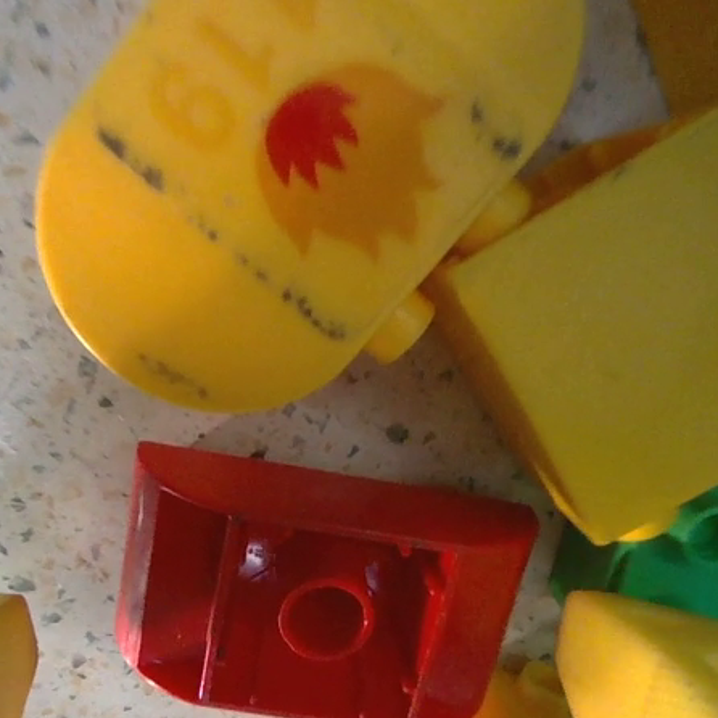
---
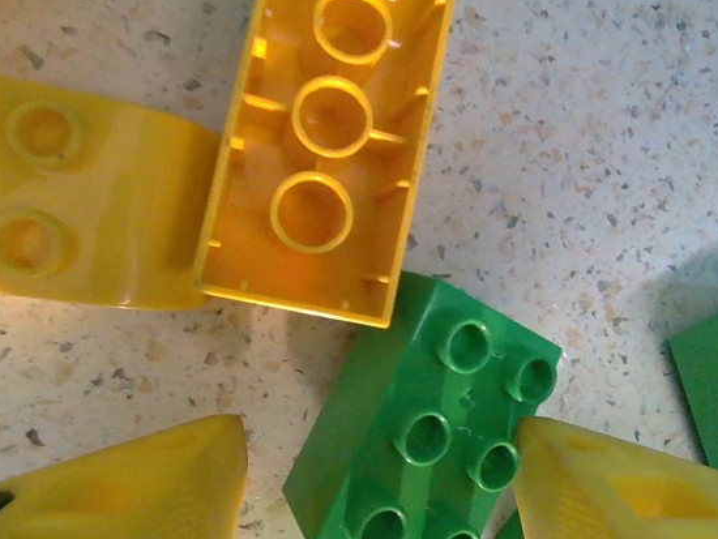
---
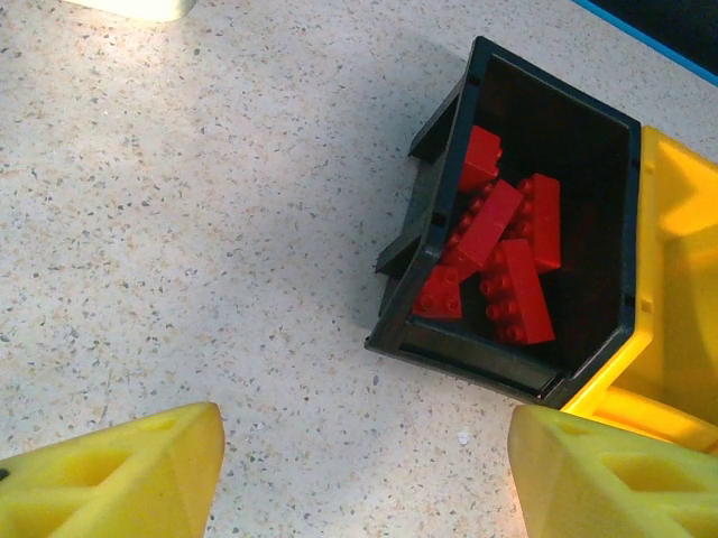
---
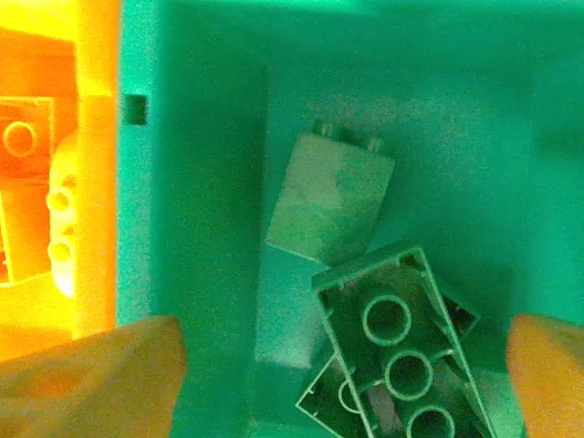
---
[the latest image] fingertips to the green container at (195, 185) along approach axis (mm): 32
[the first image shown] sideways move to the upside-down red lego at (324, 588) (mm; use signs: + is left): -4
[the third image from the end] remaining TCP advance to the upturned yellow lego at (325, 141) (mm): 20
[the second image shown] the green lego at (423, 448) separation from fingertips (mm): 14
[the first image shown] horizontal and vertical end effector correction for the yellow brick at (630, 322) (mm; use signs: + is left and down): (-36, -49)
